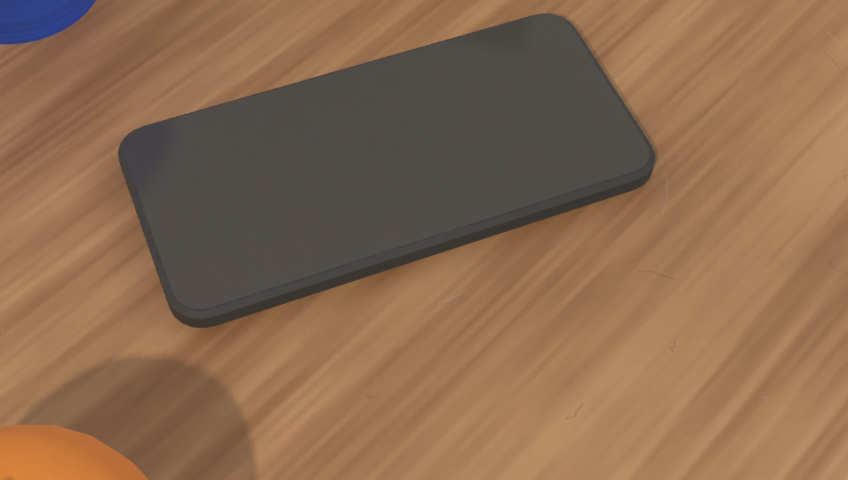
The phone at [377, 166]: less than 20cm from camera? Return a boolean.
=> false
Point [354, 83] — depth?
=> Approximately 40.6cm.
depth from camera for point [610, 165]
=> Roughly 38.9cm from the viewpoint.
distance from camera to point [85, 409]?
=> Point [85, 409] sits about 34.9cm away.
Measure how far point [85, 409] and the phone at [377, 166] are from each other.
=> Around 10.9cm.
